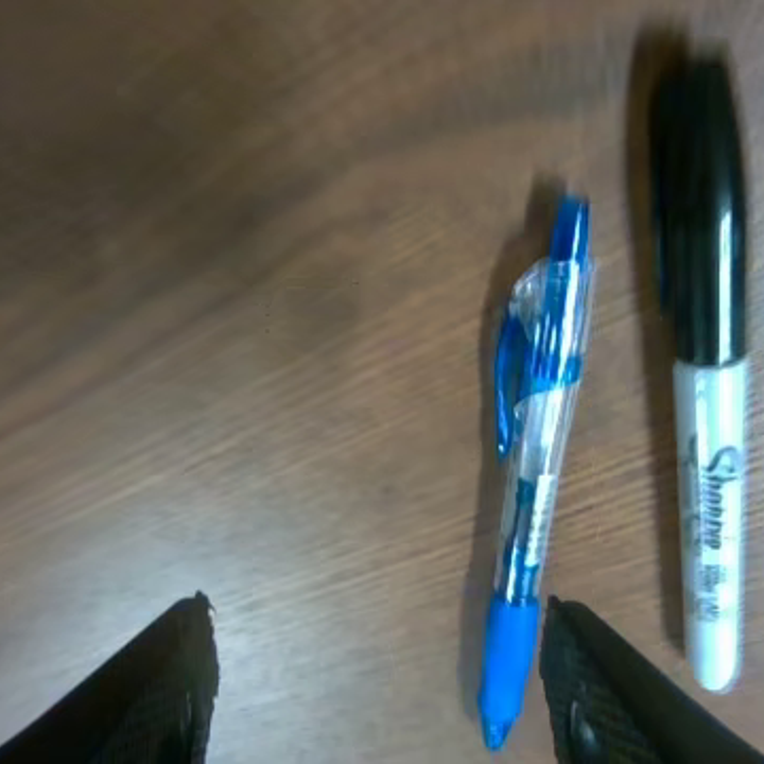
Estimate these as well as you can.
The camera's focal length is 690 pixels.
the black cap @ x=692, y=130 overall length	2.0 in
